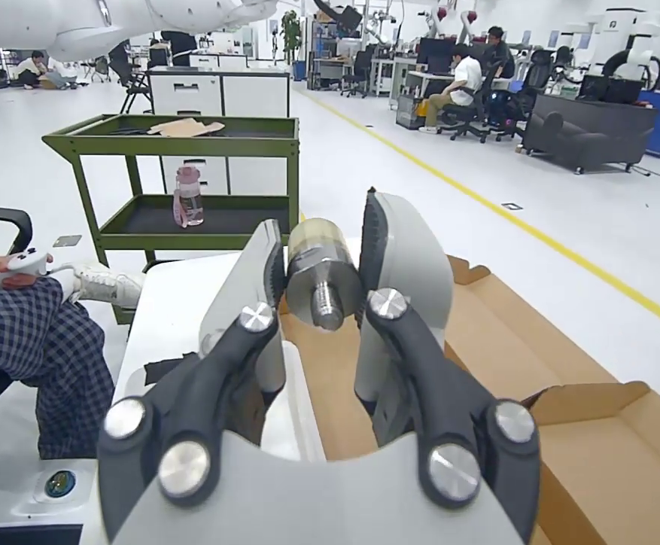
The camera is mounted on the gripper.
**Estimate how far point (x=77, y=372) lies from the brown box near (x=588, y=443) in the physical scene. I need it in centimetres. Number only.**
89

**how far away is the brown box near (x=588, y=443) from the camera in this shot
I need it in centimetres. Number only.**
42

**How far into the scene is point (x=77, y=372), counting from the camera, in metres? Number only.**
0.76

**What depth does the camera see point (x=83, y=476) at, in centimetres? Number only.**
63

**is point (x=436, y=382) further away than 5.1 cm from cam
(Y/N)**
Y

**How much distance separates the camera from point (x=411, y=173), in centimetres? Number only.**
295

